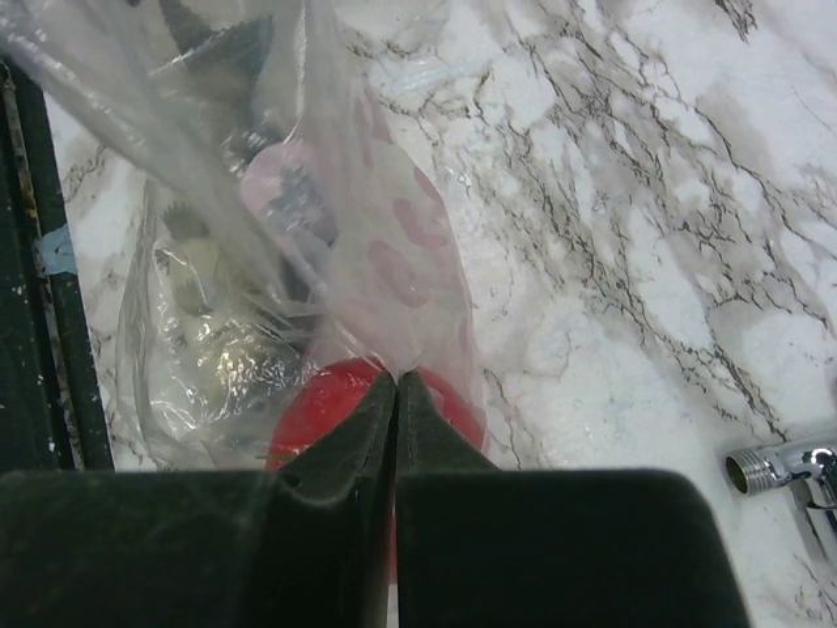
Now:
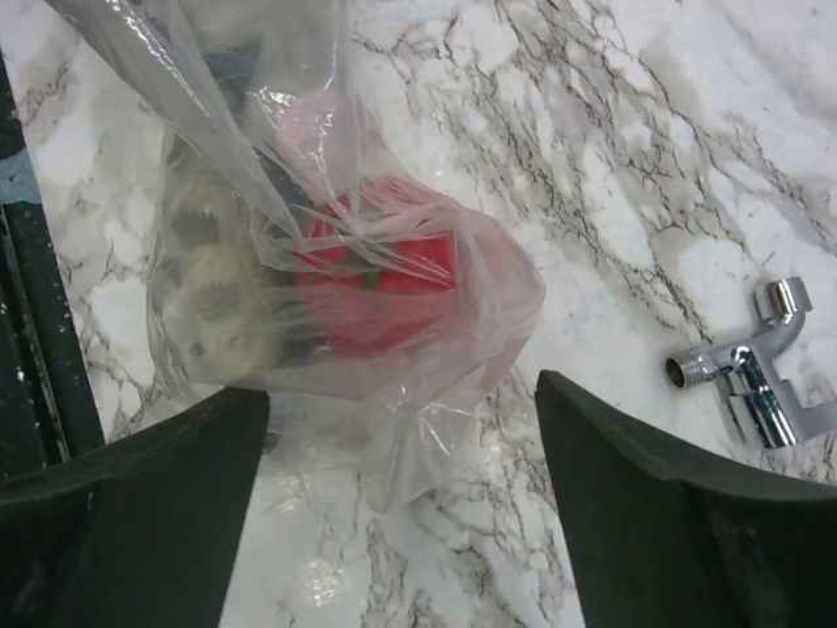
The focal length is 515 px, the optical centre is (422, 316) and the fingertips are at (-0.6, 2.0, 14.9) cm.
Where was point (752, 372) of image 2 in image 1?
[835, 481]
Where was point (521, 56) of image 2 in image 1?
[558, 111]
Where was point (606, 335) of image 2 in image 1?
[653, 425]
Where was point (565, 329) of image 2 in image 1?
[605, 416]
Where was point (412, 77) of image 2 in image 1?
[439, 139]
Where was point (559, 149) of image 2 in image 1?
[600, 213]
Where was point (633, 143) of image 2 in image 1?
[688, 203]
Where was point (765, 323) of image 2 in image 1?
out of view
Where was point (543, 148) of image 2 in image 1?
[582, 212]
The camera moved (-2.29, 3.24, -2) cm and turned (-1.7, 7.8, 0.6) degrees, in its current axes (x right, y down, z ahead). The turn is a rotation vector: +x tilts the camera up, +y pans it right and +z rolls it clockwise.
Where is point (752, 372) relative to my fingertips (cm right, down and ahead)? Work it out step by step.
Match in image 1: (835, 481)
Lens distortion: small
Without the rotation = (835, 481) rotated by (1.7, -7.8, -0.6) degrees = (729, 447)
Parallax in y = 447 - 372 = 75 px
Pixels from centre = 447 - 316 = 131 px
Depth = (focal length * move down - pixels from centre * move ahead) / parallax = (515 * 3.24 - 131 * (-2)) / 75 = (1668.6 - (-262)) / 75 = 1930.6 / 75 = 25.7 cm
Right of the camera: about 16.7 cm
Down from the camera: about 2.8 cm
Offset = (right, down, depth) - fingertips = (16.7, 2.8, 25.7) - (-0.6, 2.0, 14.9) = (17.3, 0.8, 10.8) cm
Would closing now pinch that exact spot? no
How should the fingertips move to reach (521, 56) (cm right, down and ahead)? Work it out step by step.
Match in image 1: (558, 111)
Lens distortion: small
Without the rotation = (558, 111) rotated by (1.7, -7.8, -0.6) degrees = (484, 98)
Parallax in y = 98 - 56 = 42 px
Pixels from centre = 98 - 316 = -218 px
Depth = (focal length * move down - pixels from centre * move ahead) / parallax = (515 * 3.24 - (-218) * (-2)) / 42 = (1668.6 - 436) / 42 = 1232.6 / 42 = 29.3 cm
Right of the camera = (x - centre x) * depth / focal length = (521 - 422) * 29.3 / 515 = 5.6 cm
Down from the camera = (y - centre y) * depth / focal length = (56 - 316) * 29.3 / 515 = -14.8 cm
Offset = (right, down, depth) - fingertips = (5.6, -14.8, 29.3) - (-0.6, 2.0, 14.9) = (6.2, -16.8, 14.4) cm
Would closing now pinch that exact spot? no
